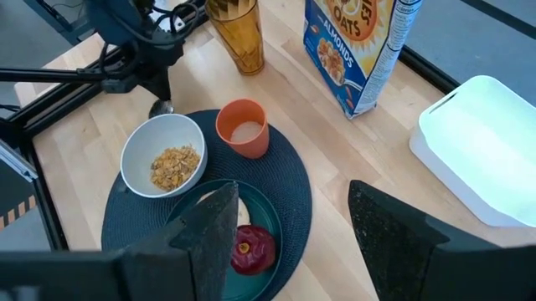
Estimate the sideways and vertical offset of the plate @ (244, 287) from the gripper's line of sight. 0.045 metres left, 0.283 metres down.
how far forward must the claw go to be level with the plate Roughly 0.216 metres.
